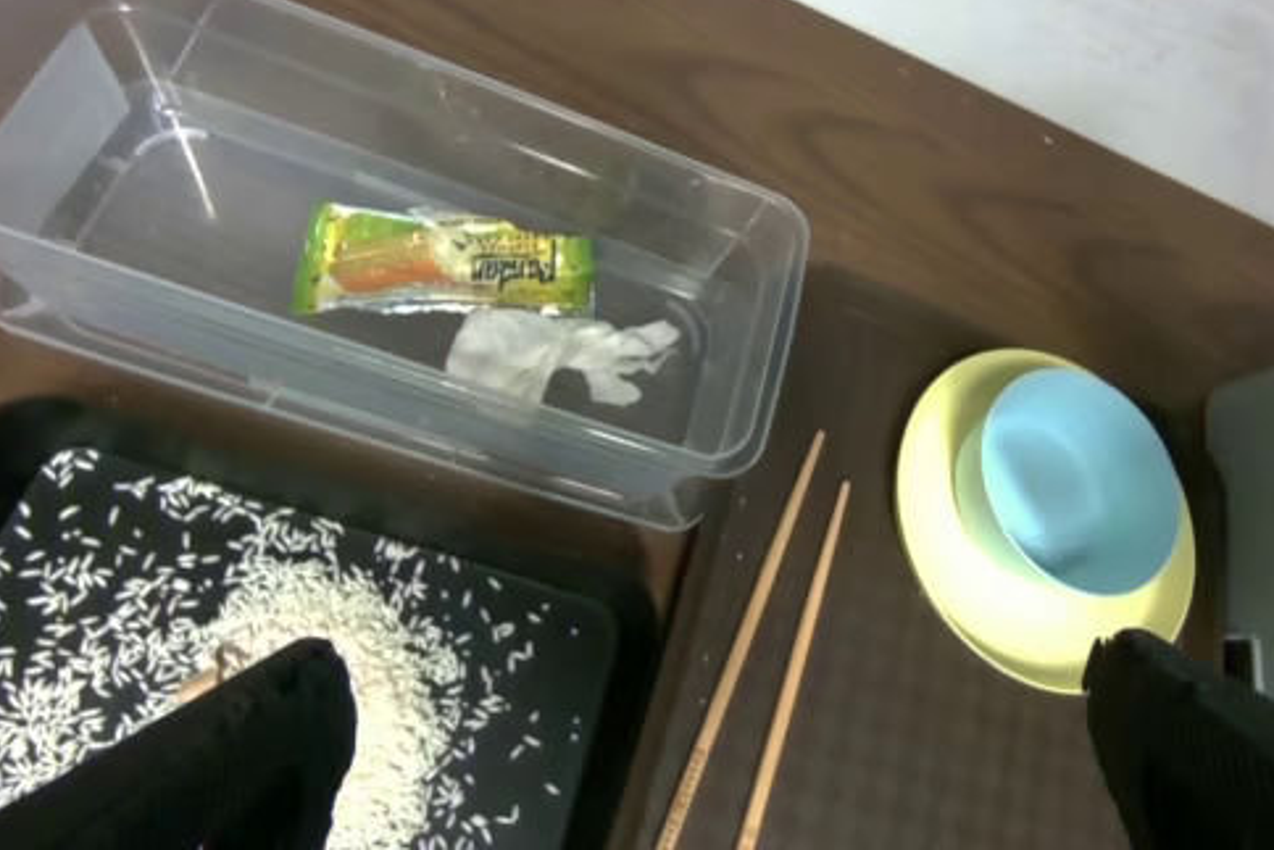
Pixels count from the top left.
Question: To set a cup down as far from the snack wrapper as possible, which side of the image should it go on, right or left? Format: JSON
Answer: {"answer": "right"}

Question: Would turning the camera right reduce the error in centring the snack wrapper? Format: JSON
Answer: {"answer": "no"}

